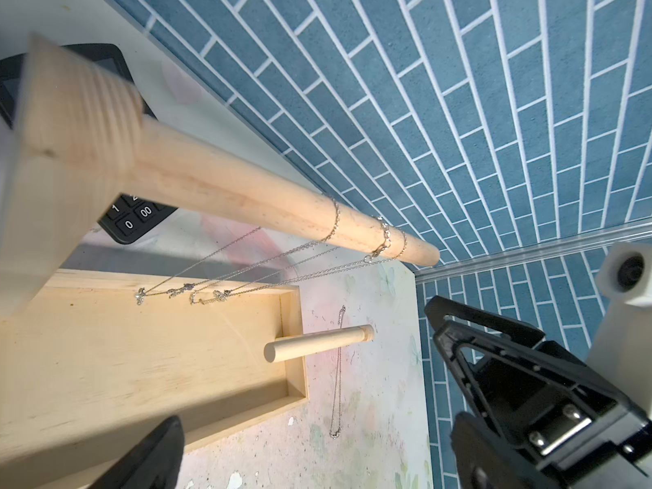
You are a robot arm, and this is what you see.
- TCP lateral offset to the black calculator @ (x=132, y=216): 18 centimetres to the left.
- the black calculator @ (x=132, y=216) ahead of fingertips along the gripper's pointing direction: 20 centimetres.
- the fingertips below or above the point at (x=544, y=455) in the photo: Above.
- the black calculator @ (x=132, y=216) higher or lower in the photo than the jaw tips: Higher.
